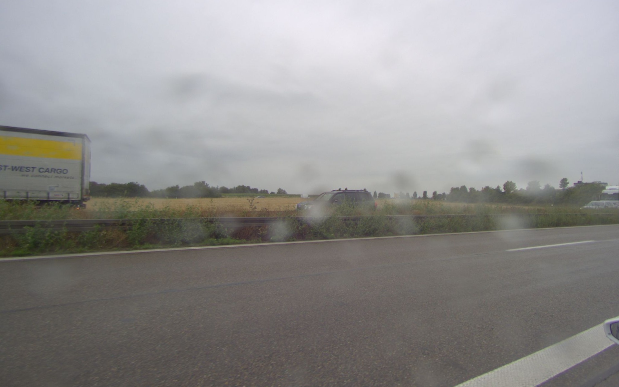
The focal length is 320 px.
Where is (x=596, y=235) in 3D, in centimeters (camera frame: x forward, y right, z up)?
(1345, 1208, -161)

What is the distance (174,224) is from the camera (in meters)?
9.06

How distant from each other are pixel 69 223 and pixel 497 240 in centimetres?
1296

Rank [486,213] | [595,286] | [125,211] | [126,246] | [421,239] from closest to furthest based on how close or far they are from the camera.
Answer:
[595,286], [126,246], [125,211], [421,239], [486,213]

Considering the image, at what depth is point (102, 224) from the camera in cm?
830

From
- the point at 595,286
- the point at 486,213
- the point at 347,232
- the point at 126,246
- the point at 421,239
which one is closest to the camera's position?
the point at 595,286

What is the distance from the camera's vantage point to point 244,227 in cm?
1042

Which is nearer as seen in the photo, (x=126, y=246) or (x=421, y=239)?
(x=126, y=246)

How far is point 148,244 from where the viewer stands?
28.2 feet

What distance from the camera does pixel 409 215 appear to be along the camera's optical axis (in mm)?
13638

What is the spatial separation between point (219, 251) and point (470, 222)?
41.7 ft

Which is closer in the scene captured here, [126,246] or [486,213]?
[126,246]

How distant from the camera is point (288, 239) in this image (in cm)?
1026

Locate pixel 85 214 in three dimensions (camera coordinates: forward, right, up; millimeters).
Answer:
(8723, -6228, -498)

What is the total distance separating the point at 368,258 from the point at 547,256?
4962mm

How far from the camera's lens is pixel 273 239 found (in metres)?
10.2

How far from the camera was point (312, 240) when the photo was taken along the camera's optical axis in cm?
1079

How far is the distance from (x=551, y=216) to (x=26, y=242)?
24.6 metres

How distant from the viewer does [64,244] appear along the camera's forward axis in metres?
7.81

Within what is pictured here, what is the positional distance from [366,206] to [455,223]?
477cm

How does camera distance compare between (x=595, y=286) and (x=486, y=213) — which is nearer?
(x=595, y=286)

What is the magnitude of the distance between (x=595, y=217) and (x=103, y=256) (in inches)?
1176

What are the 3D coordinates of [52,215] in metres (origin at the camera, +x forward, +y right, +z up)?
(8.11, -6.64, -0.49)
